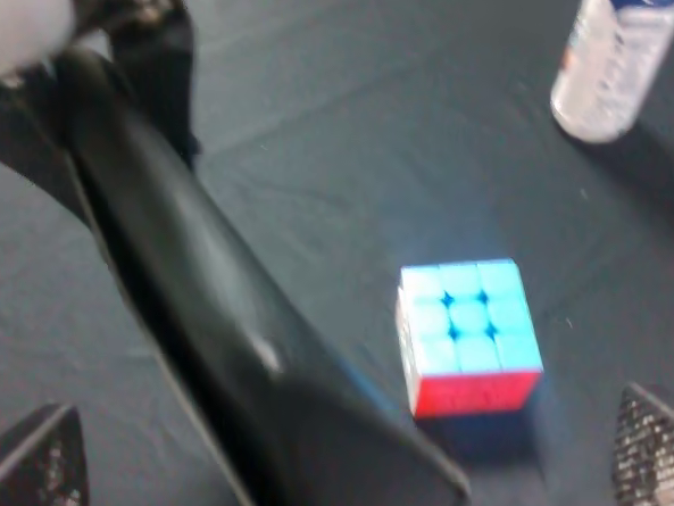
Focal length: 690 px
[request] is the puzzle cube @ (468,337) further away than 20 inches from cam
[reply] no
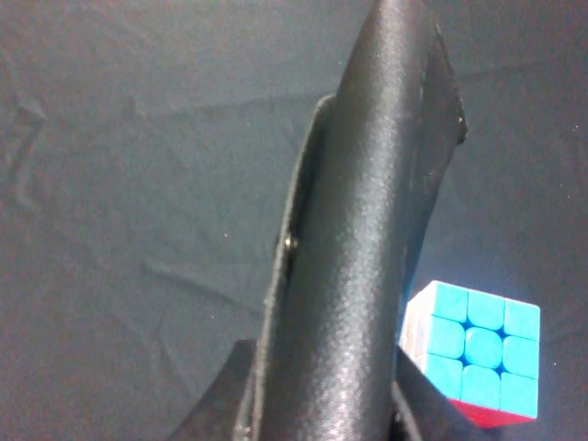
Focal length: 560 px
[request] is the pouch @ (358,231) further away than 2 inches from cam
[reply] yes
